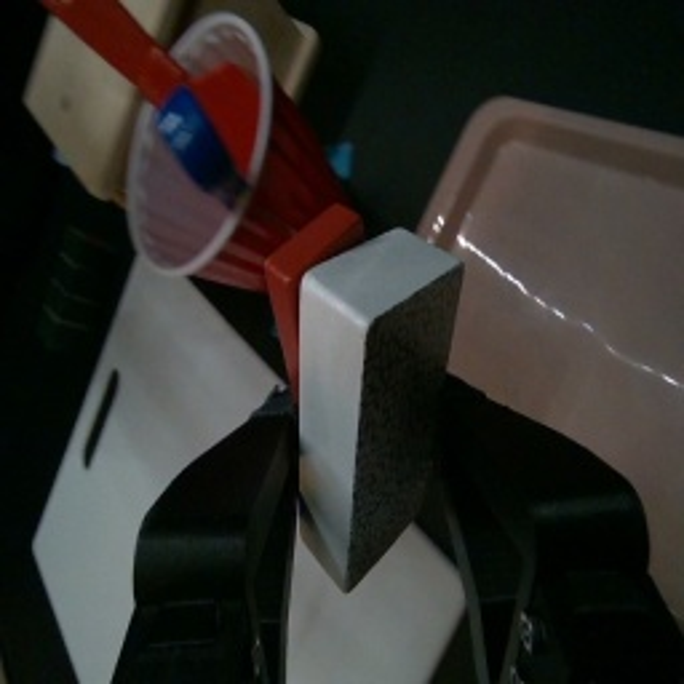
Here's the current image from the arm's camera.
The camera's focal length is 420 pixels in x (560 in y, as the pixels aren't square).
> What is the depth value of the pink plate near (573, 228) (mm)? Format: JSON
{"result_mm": 207}
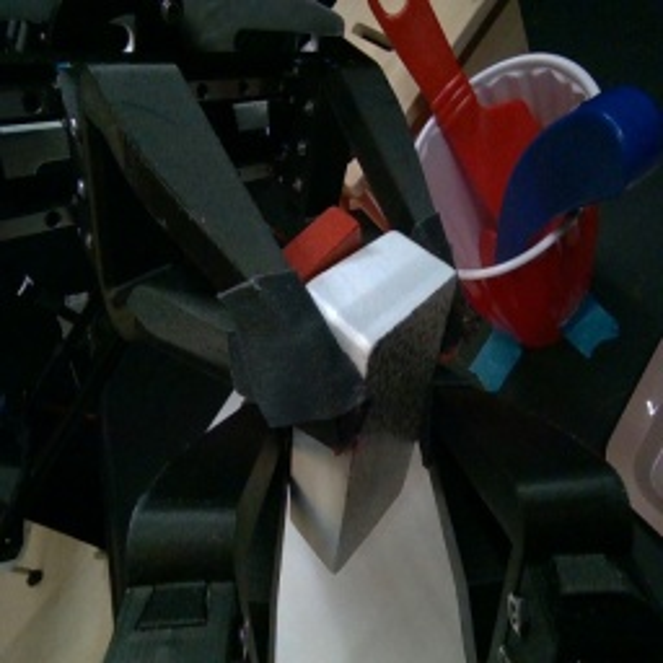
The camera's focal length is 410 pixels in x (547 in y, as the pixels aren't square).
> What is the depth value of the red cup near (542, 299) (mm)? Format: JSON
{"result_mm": 220}
